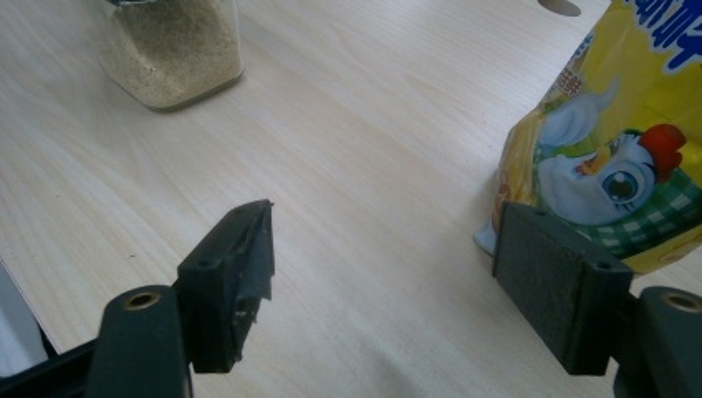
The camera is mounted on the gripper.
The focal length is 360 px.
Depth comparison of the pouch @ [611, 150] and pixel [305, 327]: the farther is pixel [305, 327].
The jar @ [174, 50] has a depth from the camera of 20.9 cm.
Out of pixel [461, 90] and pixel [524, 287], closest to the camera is pixel [524, 287].
